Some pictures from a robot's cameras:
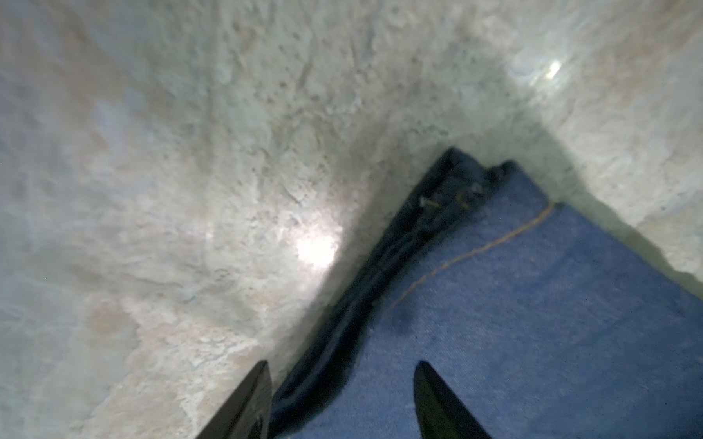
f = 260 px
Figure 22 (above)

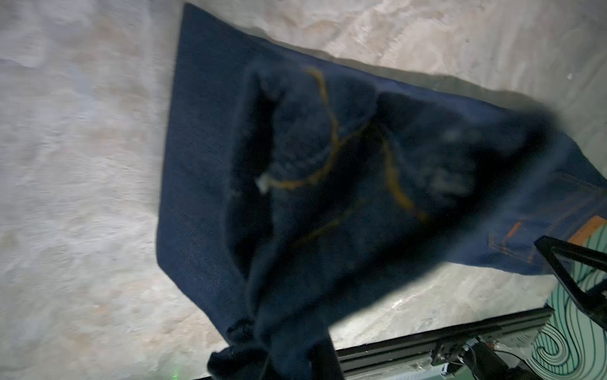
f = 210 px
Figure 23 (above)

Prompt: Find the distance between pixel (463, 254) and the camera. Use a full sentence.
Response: The scene depth at pixel (463, 254) is 0.366 m.

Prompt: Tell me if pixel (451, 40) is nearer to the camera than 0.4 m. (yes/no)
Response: yes

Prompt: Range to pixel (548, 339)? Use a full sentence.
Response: Relative to the camera, pixel (548, 339) sits at a depth of 0.585 m.

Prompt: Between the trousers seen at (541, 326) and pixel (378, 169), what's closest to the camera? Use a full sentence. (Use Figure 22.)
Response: Between the trousers seen at (541, 326) and pixel (378, 169), the lens is nearest to pixel (378, 169).

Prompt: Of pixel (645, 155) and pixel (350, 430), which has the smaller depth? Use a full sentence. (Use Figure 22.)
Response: Looking at pixel (645, 155) and pixel (350, 430), the camera sits closer to pixel (645, 155).

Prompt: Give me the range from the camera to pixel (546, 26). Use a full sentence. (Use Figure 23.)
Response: From where the picture was taken, pixel (546, 26) is about 0.263 m away.

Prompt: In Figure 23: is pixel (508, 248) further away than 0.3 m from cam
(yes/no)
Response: yes

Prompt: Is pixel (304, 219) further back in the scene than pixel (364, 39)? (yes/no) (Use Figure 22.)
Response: yes

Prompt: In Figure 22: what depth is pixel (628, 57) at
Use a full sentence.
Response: The scene depth at pixel (628, 57) is 0.070 m.

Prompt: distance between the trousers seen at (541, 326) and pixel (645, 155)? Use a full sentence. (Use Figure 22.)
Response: The actual distance between the trousers seen at (541, 326) and pixel (645, 155) is close to 0.069 m.

